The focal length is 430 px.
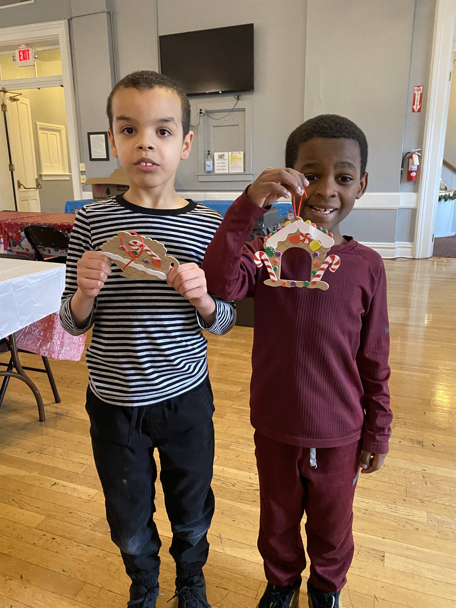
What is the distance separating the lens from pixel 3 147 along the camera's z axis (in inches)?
259

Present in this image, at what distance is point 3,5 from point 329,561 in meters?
7.40

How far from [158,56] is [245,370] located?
4.72 metres

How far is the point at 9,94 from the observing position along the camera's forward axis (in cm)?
641

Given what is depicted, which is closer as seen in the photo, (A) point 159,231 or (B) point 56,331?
(A) point 159,231

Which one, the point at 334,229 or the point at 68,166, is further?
the point at 68,166

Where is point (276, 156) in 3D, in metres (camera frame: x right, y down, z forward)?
(0.59, -1.79, 5.27)

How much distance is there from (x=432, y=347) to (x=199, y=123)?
4.07 m

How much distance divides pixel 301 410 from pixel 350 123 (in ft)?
1.82

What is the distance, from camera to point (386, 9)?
14.8 ft

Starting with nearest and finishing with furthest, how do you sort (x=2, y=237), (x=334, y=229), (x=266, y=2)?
(x=334, y=229), (x=2, y=237), (x=266, y=2)

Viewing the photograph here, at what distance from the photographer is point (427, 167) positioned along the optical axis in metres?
4.89

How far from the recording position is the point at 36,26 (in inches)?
223

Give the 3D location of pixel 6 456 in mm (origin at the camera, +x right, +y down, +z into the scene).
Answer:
(-887, 610, 1743)

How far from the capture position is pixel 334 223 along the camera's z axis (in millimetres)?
819

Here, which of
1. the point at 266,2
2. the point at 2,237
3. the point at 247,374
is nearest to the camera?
the point at 247,374

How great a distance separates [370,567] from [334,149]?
1112 mm

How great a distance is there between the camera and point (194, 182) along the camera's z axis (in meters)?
5.73

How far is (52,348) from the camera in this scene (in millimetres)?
2016

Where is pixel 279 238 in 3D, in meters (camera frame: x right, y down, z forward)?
(0.09, -0.12, 0.78)

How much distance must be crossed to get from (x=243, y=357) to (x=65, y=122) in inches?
256

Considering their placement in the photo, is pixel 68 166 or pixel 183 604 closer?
pixel 183 604

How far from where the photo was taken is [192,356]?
908mm
